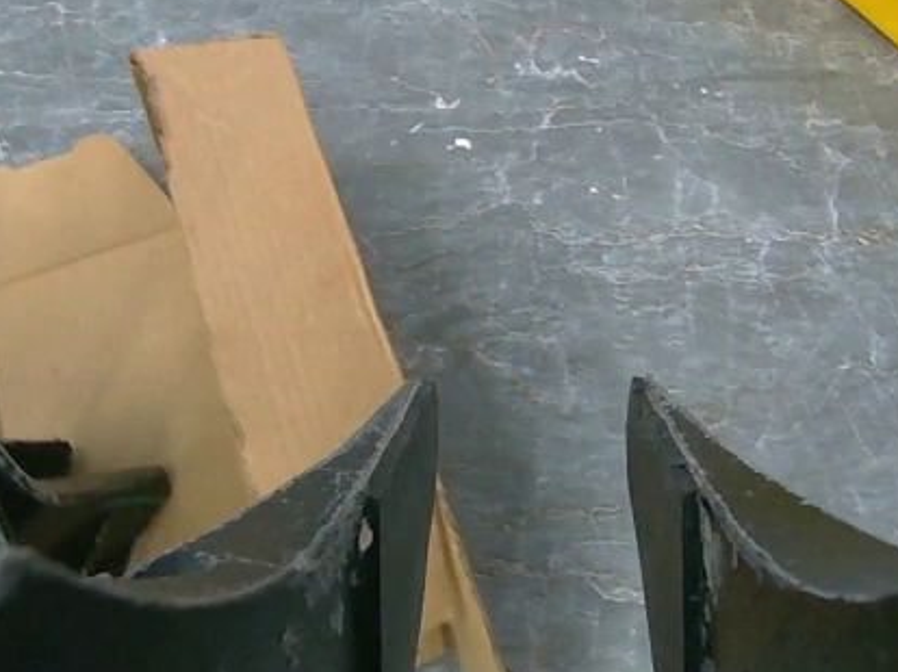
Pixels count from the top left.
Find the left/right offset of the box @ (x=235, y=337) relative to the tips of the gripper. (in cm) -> left 8 centimetres
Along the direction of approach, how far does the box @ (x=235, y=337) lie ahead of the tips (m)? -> about 0.07 metres
